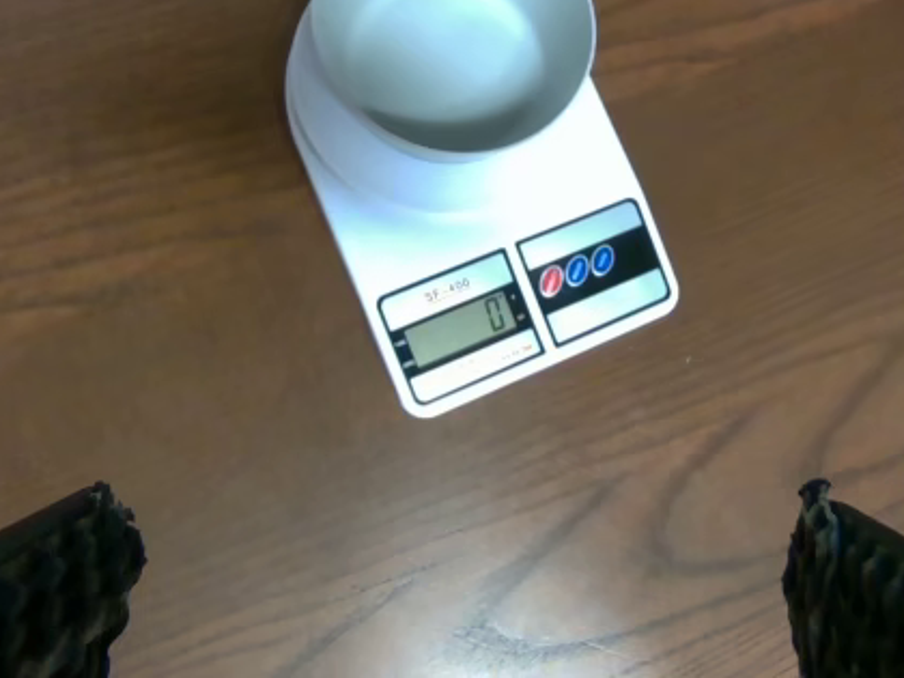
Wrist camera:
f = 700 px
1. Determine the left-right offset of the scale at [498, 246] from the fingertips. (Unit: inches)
right by 0.6 inches
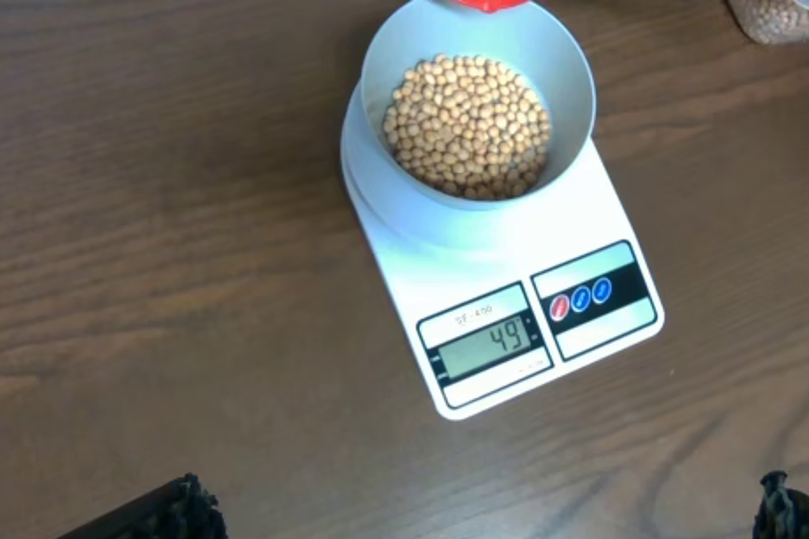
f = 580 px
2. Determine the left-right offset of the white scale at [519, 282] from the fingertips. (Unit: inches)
right by 0.6 inches
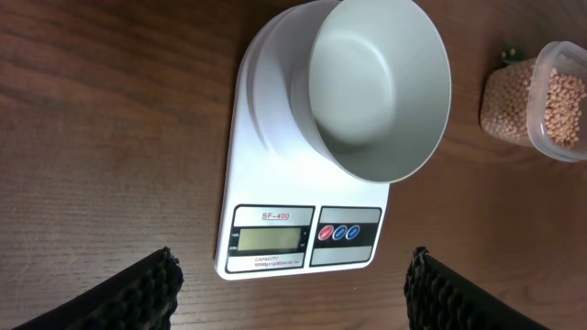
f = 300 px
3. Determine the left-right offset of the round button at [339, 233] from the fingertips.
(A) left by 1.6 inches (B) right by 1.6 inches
(B)
